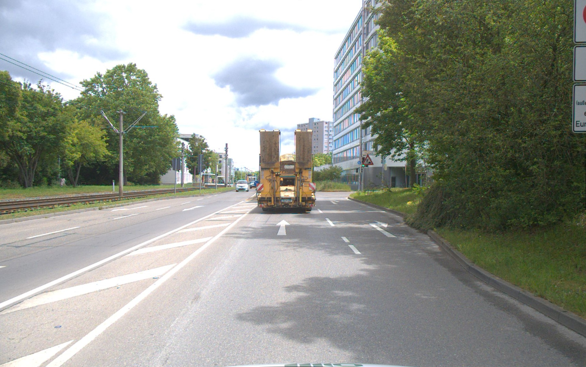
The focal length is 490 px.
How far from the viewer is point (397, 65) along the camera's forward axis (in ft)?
45.6

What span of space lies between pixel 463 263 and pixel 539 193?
281 centimetres

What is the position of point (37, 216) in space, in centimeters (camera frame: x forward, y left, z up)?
(1847, 974, -127)

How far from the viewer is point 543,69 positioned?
935 cm

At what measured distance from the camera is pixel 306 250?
10498 mm

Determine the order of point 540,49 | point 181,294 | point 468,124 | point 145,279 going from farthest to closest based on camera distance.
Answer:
point 468,124, point 540,49, point 145,279, point 181,294

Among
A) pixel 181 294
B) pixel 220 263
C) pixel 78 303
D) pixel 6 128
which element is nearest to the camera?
pixel 78 303

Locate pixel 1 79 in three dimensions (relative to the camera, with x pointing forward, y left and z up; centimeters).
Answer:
(3124, 1878, 607)

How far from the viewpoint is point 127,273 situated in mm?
7790

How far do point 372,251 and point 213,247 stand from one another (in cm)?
339

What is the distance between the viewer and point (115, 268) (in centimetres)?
831

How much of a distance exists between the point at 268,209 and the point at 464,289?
1578 centimetres

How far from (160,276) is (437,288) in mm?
4163

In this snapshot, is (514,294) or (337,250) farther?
(337,250)

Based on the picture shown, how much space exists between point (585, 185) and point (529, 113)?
166 centimetres

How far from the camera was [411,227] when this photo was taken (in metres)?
15.2

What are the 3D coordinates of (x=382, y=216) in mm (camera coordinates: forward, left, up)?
(18790, -3230, -1314)

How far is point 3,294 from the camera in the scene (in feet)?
21.0

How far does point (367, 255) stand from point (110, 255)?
499cm

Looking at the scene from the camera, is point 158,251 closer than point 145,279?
No

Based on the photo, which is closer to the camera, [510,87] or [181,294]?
[181,294]

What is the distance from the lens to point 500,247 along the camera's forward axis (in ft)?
32.4

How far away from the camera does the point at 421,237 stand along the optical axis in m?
13.0
